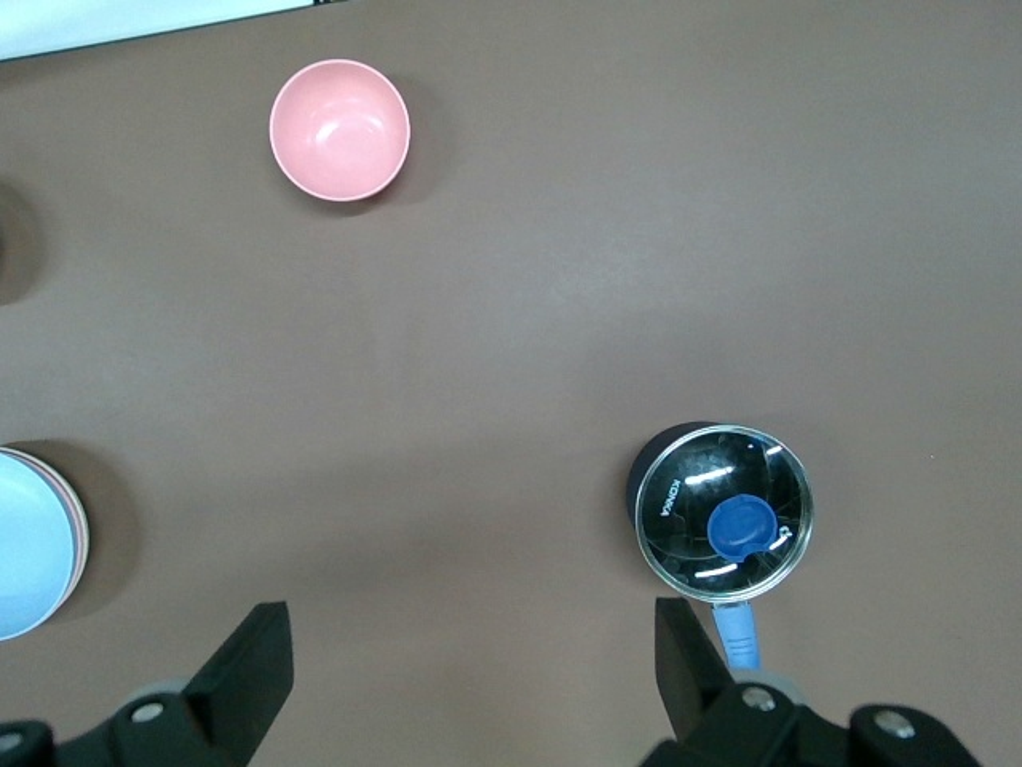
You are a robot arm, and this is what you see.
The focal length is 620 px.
| the pink plate at (339, 119) - width | 13.6 cm |
